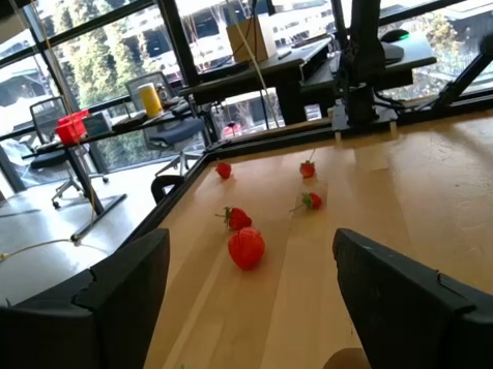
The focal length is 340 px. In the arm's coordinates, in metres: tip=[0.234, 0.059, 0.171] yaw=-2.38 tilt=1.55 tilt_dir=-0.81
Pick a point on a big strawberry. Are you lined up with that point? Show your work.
Big strawberry: at (247, 241)
Spot straight below the gripper: below the image
Offset right in the image ~ -0.025 m
Offset up in the image ~ 0.258 m
Image right, in the arm's axes = (cos(yaw), sin(yaw)) = (cos(-2.38), sin(-2.38)) = (-0.724, -0.690)
Image up, in the arm's axes = (-sin(yaw), cos(yaw)) = (0.690, -0.724)
Move = offset right * image right + offset up * image up = -0.025 * (-0.724, -0.690) + 0.258 * (0.690, -0.724) = (0.196, -0.170) m
Target = tip + move = (0.234, 0.059) + (0.196, -0.170) = (0.430, -0.111) m
Distance to move = sqrt(0.196**2 + (-0.170)**2) = 0.259 m
Lined up (within 0.02 m)? 0.259 >= 0.02, so no
